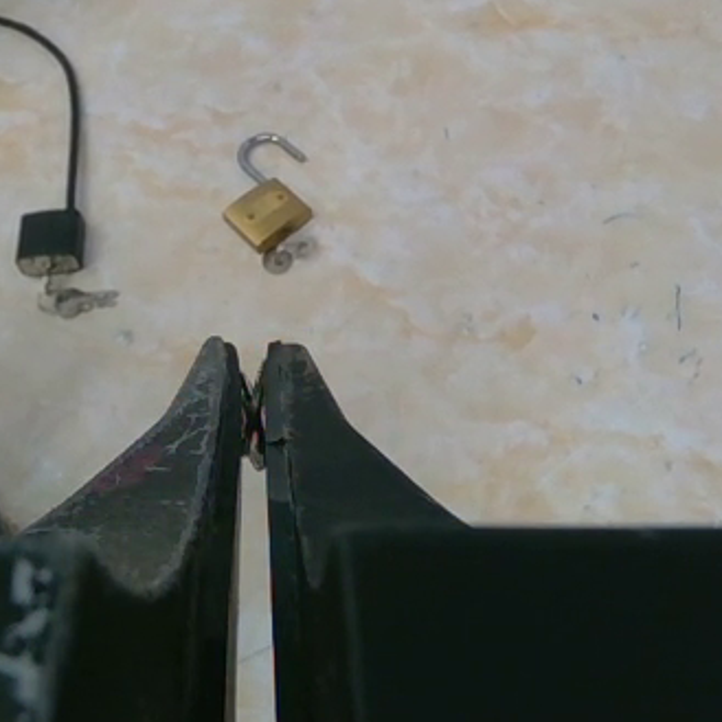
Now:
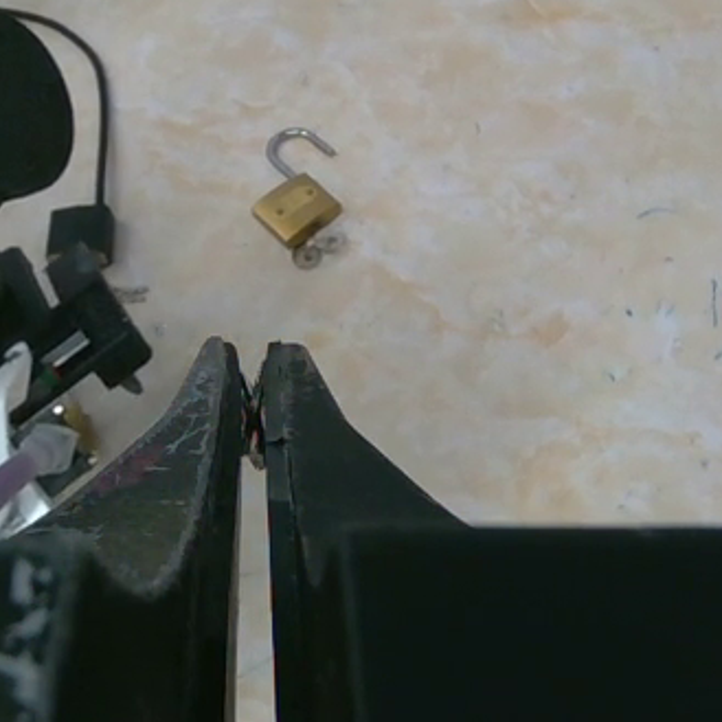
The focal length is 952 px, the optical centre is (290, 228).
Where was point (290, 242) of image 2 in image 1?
[261, 247]
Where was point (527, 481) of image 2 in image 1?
[495, 483]
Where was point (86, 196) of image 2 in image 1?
[57, 200]
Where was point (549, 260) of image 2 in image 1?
[517, 264]
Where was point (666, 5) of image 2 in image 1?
[631, 14]
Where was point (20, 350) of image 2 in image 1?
moved
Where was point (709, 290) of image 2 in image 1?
[674, 295]
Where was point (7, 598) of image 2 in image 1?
on the gripper
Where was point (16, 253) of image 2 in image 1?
out of view
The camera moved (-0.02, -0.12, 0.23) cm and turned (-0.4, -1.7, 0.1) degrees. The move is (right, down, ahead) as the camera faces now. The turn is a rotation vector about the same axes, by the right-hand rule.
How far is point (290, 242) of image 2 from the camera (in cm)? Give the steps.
Same point in image 1: (261, 247)
Lens distortion: small
Corrected for the turn = (261, 247) rotated by (0.4, 1.7, -0.1) degrees = (289, 240)
Shift in y = 240 - 242 = -2 px, too small to triangulate
Depth by eye: about 49.3 cm
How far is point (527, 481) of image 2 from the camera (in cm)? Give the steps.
Same point in image 1: (495, 483)
Lens distortion: small
Corrected for the turn = (495, 483) rotated by (0.4, 1.7, -0.1) degrees = (525, 477)
Shift in y = 477 - 481 = -4 px, too small to triangulate
Depth by eye: about 41.6 cm
